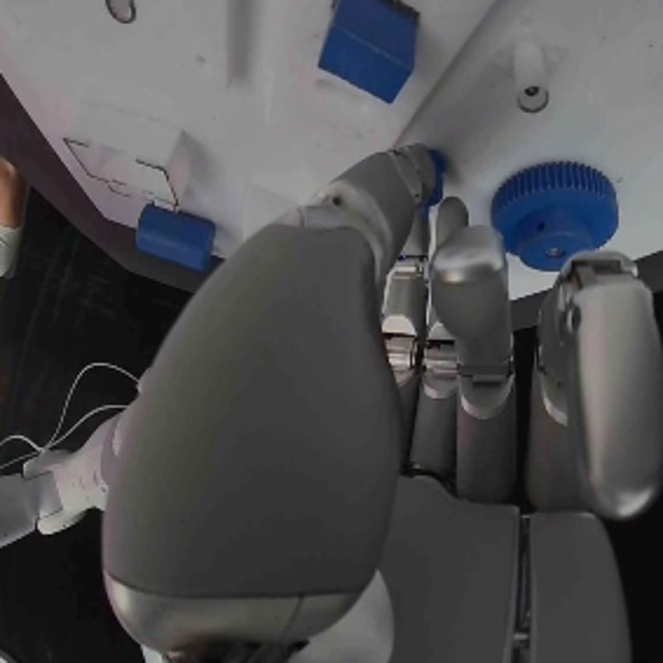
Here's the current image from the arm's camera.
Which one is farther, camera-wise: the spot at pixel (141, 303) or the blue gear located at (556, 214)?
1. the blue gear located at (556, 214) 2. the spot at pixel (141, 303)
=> 2. the spot at pixel (141, 303)
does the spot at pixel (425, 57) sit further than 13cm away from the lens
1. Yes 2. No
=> 2. No
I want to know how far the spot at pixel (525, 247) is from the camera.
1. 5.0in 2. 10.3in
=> 1. 5.0in
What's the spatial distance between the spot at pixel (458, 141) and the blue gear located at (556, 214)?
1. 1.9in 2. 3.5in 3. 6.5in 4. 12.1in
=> 1. 1.9in
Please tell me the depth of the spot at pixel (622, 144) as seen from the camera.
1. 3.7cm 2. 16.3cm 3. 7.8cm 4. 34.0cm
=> 3. 7.8cm
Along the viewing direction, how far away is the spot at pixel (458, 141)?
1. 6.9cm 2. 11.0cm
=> 2. 11.0cm
